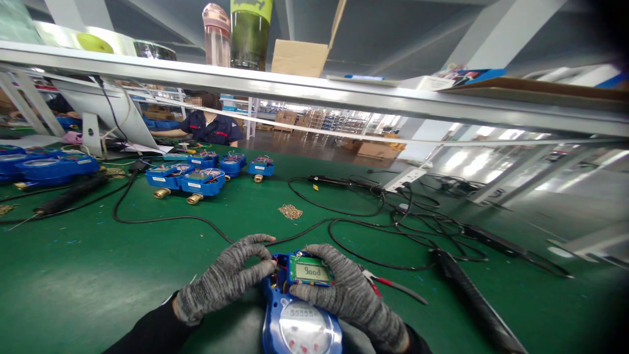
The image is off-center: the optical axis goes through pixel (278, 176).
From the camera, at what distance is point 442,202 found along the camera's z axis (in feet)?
2.597

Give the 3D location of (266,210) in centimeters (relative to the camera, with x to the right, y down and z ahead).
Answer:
(-3.9, 15.2, 51.5)

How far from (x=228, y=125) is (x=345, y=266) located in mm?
1478

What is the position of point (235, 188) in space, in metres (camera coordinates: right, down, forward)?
(-0.180, 0.065, 0.646)

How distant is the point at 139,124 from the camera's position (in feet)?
2.281

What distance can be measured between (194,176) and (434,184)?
4.802 ft

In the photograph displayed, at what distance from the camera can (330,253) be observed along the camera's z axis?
9.00 inches

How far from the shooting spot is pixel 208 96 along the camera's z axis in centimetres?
122.2

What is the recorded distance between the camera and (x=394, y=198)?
0.730m

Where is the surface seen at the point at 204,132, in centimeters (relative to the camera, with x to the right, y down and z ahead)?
(-67.6, -53.0, 140.2)

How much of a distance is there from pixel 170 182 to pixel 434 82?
80.3 centimetres

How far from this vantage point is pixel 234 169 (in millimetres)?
677

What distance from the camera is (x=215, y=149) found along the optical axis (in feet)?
4.867

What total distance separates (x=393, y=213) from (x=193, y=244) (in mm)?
710

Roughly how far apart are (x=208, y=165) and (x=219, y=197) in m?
0.202

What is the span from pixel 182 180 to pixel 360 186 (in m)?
0.777

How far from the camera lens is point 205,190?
0.485m

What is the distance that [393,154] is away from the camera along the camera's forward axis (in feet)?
20.381
